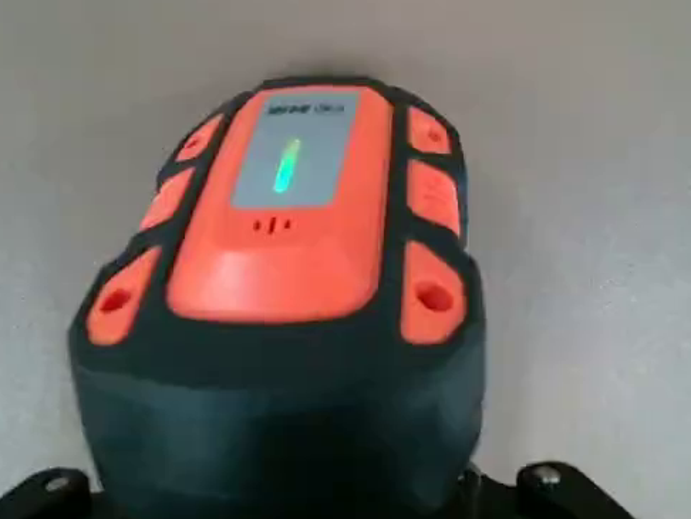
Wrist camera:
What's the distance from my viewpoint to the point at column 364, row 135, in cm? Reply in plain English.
In camera coordinates, the point at column 364, row 135 has a depth of 10 cm.
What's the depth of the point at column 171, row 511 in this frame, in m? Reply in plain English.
The point at column 171, row 511 sits 0.08 m from the camera.
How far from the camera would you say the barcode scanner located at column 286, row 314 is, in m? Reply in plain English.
From where the picture was taken, the barcode scanner located at column 286, row 314 is about 0.08 m away.
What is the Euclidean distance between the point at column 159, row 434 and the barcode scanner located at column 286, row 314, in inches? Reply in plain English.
The distance from the point at column 159, row 434 to the barcode scanner located at column 286, row 314 is 1 in.
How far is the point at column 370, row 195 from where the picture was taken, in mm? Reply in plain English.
The camera sees the point at column 370, row 195 at a depth of 93 mm.
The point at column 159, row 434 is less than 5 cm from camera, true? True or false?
false
